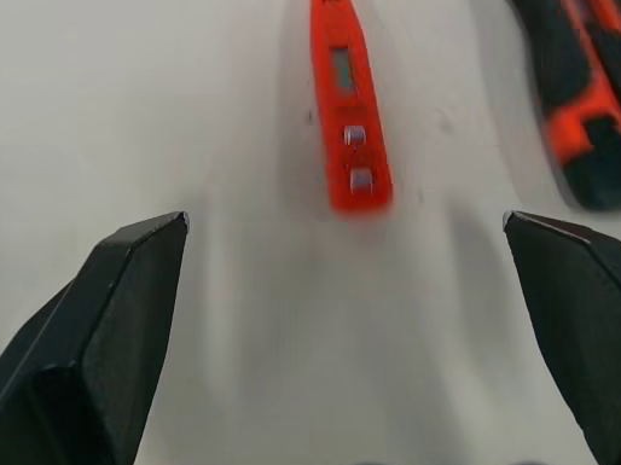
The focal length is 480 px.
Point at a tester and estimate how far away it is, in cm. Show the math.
Location: (340, 96)
Endpoints: (314, 76), (370, 69)
Apparent size = √((370 − 314)² + (76 − 69)²) = 56 px
Physical size ≈ 1.6 cm
Depth = focal length × physical size ÷ apparent size = 480 × 1.6 ÷ 56 = 13.7 cm
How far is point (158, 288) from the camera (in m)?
0.085
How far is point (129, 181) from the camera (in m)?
0.133
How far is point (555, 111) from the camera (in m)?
0.140
